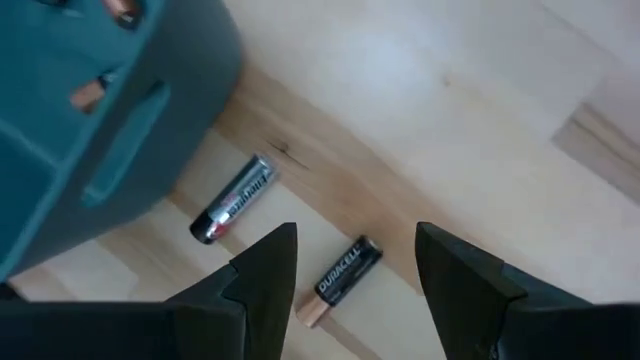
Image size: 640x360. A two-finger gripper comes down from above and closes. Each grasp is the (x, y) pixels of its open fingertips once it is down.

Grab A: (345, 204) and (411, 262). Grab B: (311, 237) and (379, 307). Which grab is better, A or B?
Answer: B

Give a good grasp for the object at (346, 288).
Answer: [[309, 253], [368, 305]]

